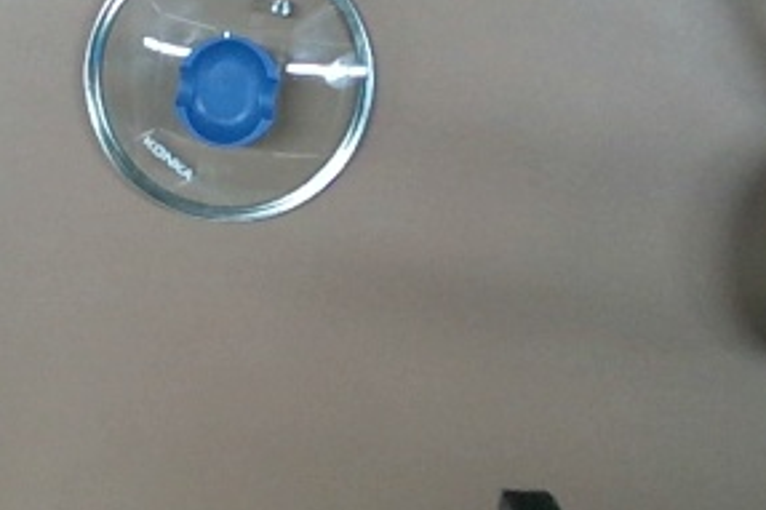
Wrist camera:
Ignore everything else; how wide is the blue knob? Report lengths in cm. 5.5 centimeters
